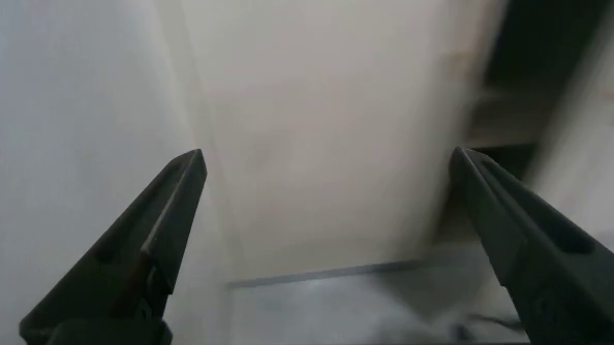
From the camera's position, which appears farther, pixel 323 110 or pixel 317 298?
pixel 317 298

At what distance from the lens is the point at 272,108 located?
0.447m

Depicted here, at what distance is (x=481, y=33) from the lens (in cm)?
42.9

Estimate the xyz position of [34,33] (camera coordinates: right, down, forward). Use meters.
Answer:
(-0.156, -0.079, 0.189)

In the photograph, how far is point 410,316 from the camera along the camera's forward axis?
2.497 feet

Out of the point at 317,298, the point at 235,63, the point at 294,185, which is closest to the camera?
the point at 235,63

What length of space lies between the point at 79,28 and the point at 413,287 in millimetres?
810

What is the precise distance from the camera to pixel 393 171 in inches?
21.91

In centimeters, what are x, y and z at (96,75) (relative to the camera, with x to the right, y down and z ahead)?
(-15.7, -7.2, 24.8)

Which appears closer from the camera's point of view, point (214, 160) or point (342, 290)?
point (214, 160)

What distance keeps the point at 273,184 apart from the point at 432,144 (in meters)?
0.259

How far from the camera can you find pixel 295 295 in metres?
0.794

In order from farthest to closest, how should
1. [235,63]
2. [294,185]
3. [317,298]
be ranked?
[317,298], [294,185], [235,63]

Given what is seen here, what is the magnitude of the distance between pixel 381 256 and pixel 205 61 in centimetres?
52.3

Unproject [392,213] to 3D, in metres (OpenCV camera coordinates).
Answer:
(0.157, 0.075, 0.624)

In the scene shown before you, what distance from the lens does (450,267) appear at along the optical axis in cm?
84.6

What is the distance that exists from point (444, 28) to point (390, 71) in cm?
8.2

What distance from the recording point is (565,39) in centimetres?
45.2

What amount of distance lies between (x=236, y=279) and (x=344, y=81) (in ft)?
1.489

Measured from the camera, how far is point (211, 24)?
37.0 centimetres

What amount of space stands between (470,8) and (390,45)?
0.104 metres

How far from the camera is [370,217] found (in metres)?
0.620

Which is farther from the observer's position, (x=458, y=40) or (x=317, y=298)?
(x=317, y=298)
